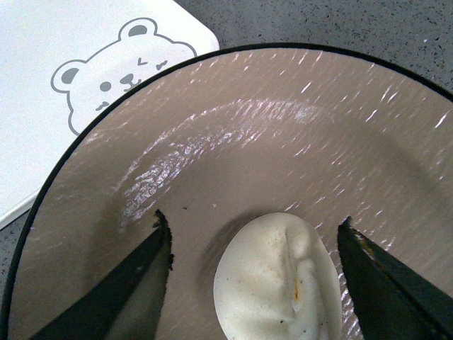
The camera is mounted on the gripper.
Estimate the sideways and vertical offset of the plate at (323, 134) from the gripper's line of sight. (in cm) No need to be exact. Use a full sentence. The planar move that aligns the end effector with the plate at (323, 134) is 4 centimeters right and 1 centimeter up.
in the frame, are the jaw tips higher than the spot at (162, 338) Yes.
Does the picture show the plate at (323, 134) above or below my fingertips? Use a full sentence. The plate at (323, 134) appears above the fingertips in the picture.
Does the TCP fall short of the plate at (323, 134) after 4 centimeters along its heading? yes
